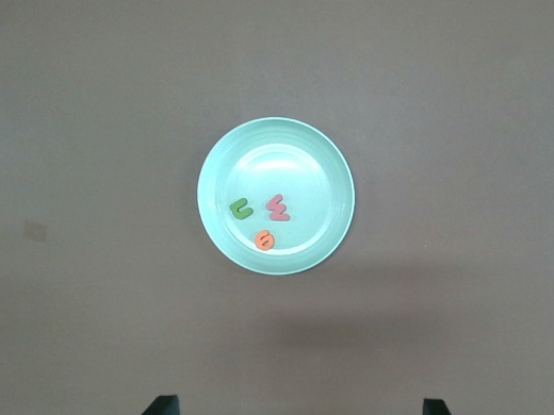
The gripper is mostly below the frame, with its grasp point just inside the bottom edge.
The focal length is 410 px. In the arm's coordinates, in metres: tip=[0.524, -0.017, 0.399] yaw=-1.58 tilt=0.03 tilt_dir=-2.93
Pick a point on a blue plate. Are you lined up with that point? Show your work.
Blue plate: pixel (276, 192)
Where the gripper would land: (319, 262)
Gap right in the image ≈ -0.055 m
Gap up in the image ≈ 0.090 m
Image right, in the arm's axes = (cos(yaw), sin(yaw)) = (cos(-1.58), sin(-1.58)) = (-0.009, -1.000)
Image up, in the arm's axes = (-sin(yaw), cos(yaw)) = (1.000, -0.009)
Move = gap right × image right + gap up × image up = -0.055 × (-0.009, -1.000) + 0.090 × (1.000, -0.009) = (0.090, 0.054) m
Goal = tip + move = (0.524, -0.017) + (0.090, 0.054) = (0.614, 0.037) m
Distance to move = √(0.090² + 0.054²) = 0.105 m
Lined up (within 0.02 m)? 0.105 ≥ 0.02, so no
